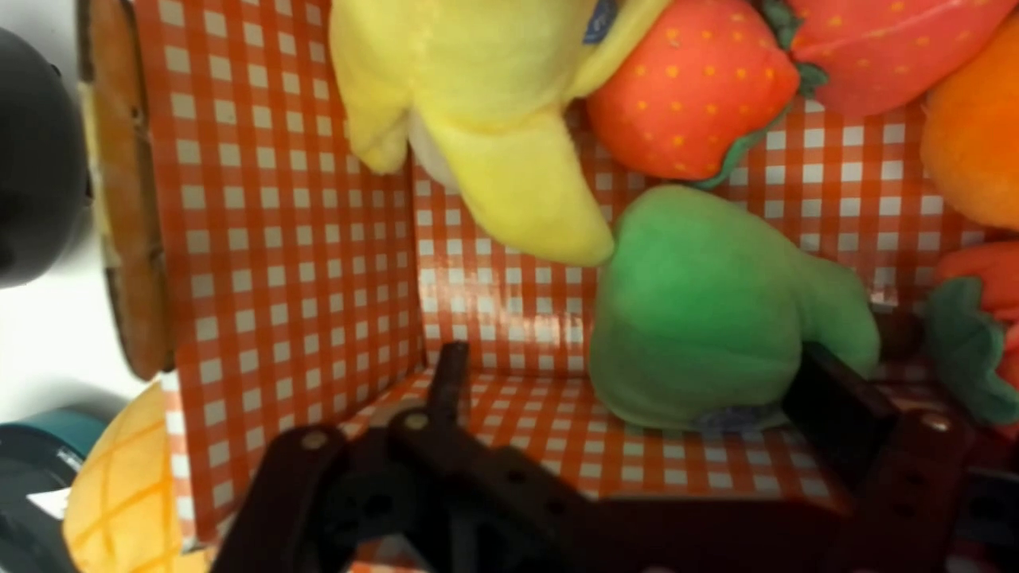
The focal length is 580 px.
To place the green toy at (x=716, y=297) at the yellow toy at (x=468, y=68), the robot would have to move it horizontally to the left in the image.
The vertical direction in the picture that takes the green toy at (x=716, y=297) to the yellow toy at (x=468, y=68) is up.
